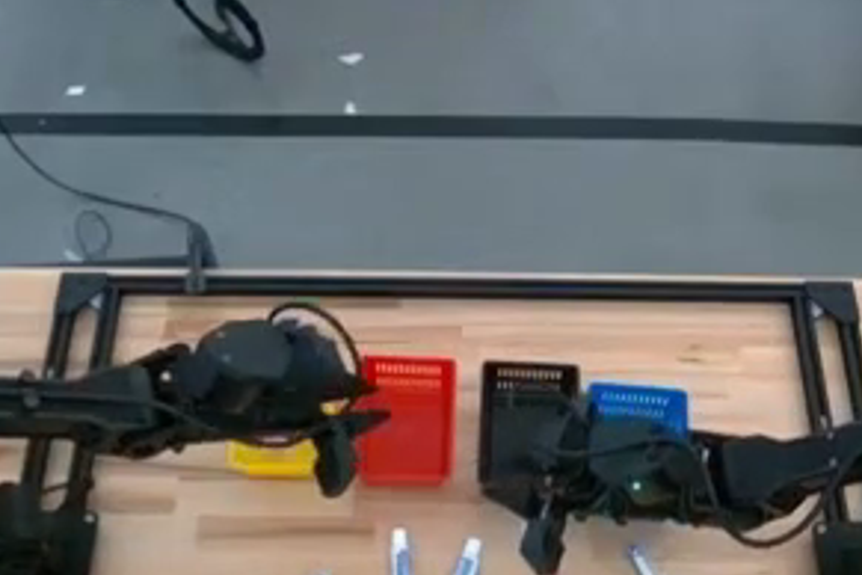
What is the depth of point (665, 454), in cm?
77.1
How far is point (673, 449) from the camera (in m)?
0.768
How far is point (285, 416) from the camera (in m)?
0.862
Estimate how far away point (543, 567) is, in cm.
87.4
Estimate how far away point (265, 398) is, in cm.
85.0
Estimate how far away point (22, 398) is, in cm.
73.8
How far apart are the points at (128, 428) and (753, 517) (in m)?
0.528
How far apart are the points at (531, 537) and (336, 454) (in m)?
0.192
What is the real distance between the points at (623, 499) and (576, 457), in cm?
5.9
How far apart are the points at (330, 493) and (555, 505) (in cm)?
21.3
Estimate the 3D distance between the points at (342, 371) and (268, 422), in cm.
8.2
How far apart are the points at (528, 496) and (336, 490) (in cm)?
18.1
